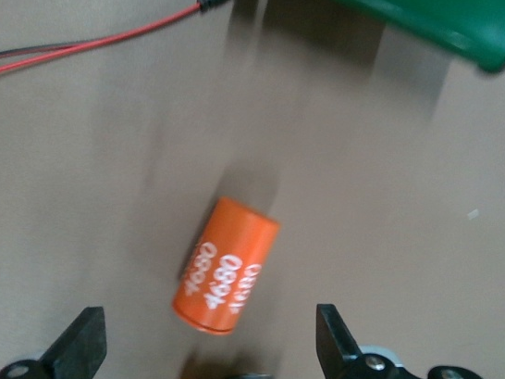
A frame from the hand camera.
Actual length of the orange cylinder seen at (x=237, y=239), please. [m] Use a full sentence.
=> The physical length of the orange cylinder seen at (x=237, y=239) comes to roughly 0.082 metres.
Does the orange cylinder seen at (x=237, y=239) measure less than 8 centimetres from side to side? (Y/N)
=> Y
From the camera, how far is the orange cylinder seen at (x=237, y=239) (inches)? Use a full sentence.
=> Measured from the camera, the orange cylinder seen at (x=237, y=239) is 8.7 inches away.
